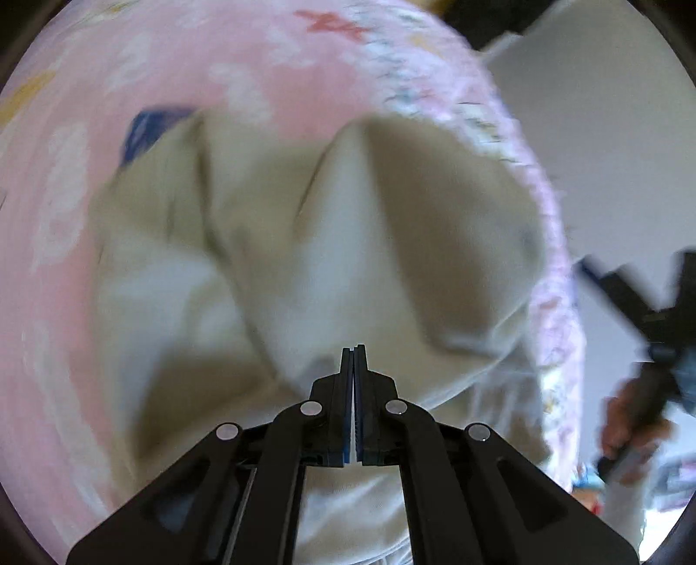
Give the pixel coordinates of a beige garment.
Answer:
(330,244)

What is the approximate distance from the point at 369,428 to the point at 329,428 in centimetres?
1.2

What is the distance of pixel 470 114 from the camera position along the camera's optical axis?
434mm

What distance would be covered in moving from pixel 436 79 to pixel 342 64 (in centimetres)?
26.4

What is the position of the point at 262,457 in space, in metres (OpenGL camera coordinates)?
(-0.021, -0.042, -0.055)

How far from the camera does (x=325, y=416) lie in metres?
0.074

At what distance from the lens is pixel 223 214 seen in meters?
0.145

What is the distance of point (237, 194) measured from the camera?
152 millimetres

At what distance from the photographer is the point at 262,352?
0.454 feet

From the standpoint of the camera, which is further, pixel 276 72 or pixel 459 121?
pixel 459 121

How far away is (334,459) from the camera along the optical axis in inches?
2.53

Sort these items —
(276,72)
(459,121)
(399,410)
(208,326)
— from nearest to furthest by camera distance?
1. (399,410)
2. (208,326)
3. (276,72)
4. (459,121)

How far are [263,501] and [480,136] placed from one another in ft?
1.928

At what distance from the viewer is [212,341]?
12.9 cm

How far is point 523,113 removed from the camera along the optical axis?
1153 mm

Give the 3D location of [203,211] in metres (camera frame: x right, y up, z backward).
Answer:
(-0.089, 0.048, -0.144)

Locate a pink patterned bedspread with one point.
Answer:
[130,64]

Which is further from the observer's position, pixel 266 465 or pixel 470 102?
pixel 470 102

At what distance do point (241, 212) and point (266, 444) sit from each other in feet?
0.429
